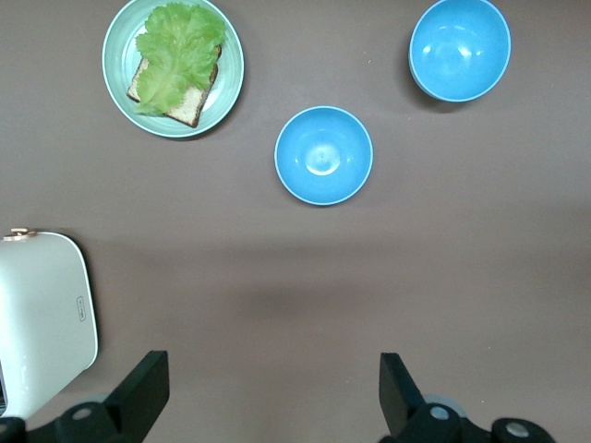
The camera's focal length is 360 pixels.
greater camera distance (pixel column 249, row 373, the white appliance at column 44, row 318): Pixel column 249, row 373.
